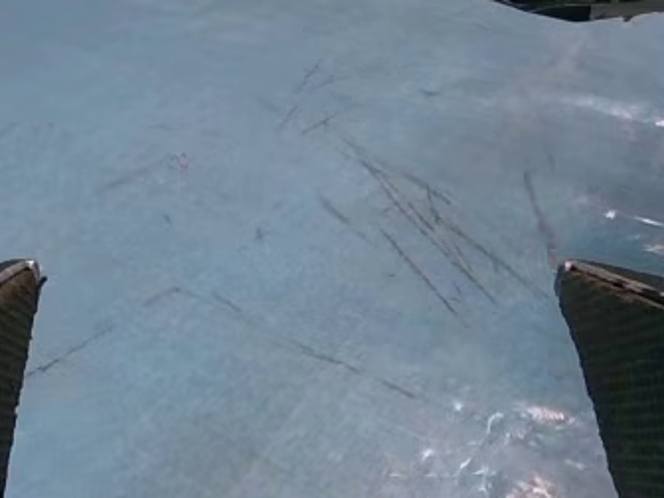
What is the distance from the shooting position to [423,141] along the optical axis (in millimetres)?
279

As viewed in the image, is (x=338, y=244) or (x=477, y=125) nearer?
(x=338, y=244)

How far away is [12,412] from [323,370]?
10.2 centimetres

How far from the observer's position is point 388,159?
26.8cm

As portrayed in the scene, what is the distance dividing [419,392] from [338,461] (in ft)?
0.091

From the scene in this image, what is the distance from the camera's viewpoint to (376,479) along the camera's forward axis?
0.538 feet

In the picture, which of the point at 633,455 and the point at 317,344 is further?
the point at 317,344

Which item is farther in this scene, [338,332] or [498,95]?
[498,95]

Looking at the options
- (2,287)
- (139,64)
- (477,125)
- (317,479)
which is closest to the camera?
(2,287)

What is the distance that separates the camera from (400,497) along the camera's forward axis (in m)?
0.161

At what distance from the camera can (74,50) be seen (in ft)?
1.107

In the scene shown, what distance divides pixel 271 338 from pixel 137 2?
0.255 m

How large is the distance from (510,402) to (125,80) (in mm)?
207

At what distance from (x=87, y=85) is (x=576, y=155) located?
187 millimetres

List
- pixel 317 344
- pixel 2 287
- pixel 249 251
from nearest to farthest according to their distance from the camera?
pixel 2 287 < pixel 317 344 < pixel 249 251

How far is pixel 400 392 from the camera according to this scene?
0.184 meters

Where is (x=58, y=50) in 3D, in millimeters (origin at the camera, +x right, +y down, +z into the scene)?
(-122, -89, 337)

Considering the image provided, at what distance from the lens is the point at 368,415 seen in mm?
177

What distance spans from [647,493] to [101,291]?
15.1 cm

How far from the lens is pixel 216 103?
298 mm

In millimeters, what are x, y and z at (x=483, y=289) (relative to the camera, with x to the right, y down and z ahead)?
(39, 11, 214)

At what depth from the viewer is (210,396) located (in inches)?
7.06

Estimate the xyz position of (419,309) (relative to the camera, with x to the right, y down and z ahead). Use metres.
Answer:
(0.022, 0.016, 0.208)
